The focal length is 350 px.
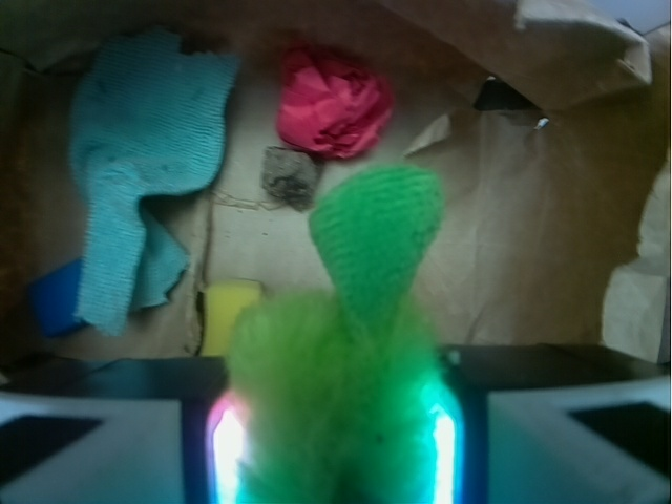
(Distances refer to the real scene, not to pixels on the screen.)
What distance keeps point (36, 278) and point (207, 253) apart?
95mm

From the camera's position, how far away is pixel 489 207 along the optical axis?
0.656 ft

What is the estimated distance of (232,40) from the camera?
0.589 feet

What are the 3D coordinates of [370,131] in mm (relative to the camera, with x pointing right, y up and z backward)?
(26, 64, -177)

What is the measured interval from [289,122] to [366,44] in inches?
2.51

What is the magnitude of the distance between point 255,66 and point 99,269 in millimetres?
138

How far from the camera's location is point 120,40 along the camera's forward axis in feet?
0.57

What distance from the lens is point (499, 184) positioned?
0.20 m

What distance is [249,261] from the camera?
0.20 m

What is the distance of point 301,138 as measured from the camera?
167 mm

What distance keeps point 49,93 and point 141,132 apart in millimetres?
66

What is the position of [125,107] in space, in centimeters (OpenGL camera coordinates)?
(-10.4, 8.0, -17.9)

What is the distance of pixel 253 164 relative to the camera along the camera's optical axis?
0.657 feet

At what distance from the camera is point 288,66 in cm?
16.2

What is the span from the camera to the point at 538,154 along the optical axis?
18.2 centimetres

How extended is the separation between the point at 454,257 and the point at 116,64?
8.64 inches

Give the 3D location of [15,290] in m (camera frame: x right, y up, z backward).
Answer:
(-0.169, -0.019, -0.179)
